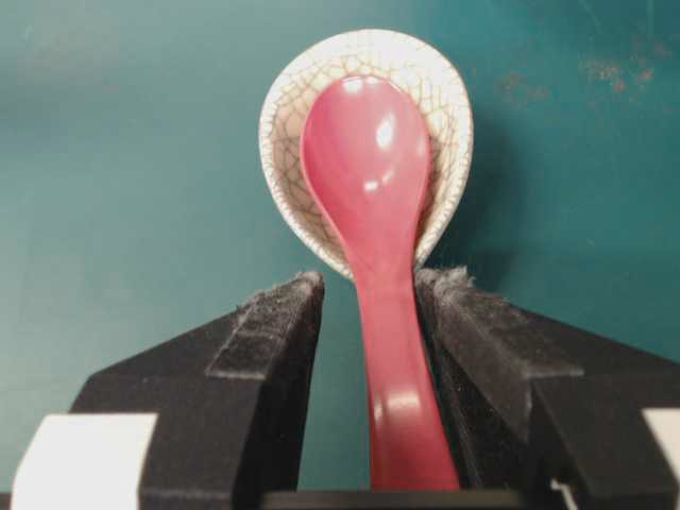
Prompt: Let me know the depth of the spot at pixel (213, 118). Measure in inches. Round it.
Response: About 10 in

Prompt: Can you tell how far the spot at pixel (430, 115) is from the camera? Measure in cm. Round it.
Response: About 20 cm

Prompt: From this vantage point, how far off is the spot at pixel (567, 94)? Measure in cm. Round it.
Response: About 22 cm

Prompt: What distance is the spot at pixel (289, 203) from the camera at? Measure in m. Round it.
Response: About 0.19 m

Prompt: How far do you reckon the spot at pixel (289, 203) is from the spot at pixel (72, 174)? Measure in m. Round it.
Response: About 0.09 m

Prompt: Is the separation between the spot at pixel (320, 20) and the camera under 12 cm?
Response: No

